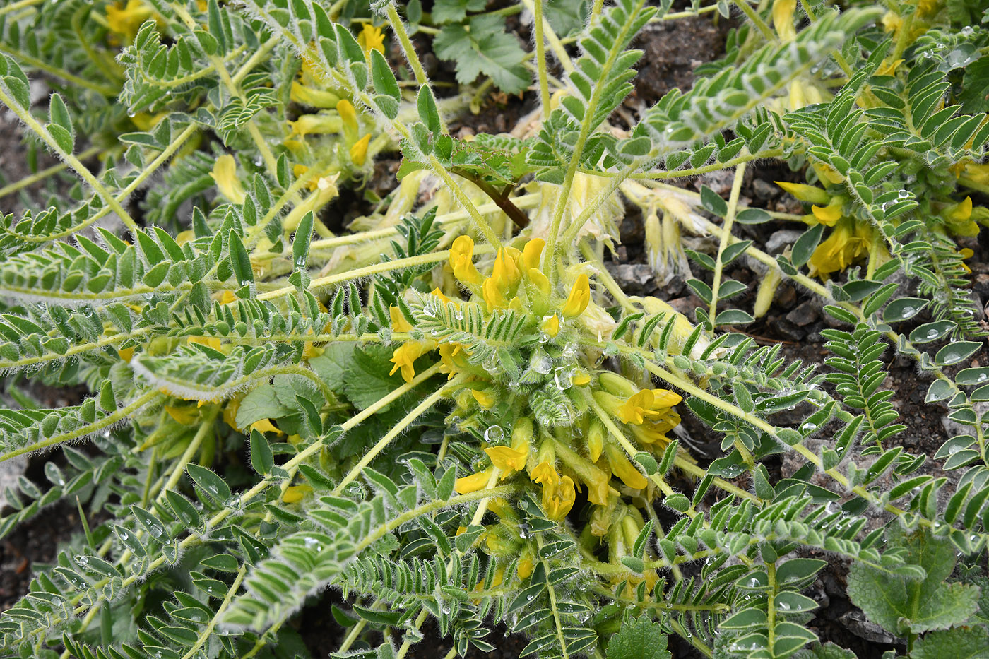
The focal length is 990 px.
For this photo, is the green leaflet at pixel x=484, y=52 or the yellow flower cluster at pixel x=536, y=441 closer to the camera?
The yellow flower cluster, I think.

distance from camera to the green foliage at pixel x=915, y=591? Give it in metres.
Close to 0.291 metres.

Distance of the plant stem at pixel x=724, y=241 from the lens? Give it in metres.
0.365 metres.

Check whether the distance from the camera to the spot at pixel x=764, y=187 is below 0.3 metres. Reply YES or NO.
NO

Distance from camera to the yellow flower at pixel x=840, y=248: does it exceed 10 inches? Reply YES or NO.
YES

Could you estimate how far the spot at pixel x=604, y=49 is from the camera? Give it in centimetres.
The depth is 27.0 centimetres.

